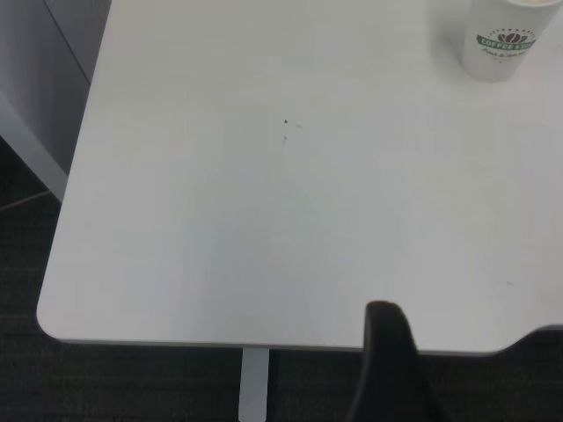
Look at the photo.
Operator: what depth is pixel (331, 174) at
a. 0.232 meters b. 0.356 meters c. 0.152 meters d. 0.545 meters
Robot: d.
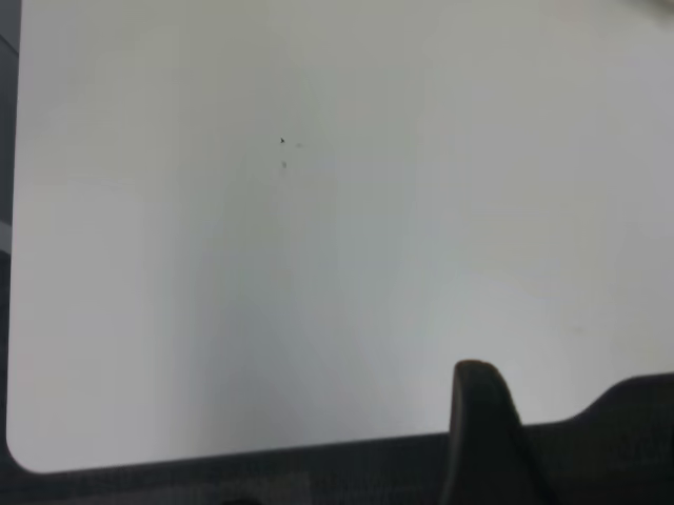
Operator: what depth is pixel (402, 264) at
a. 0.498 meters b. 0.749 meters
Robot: a.
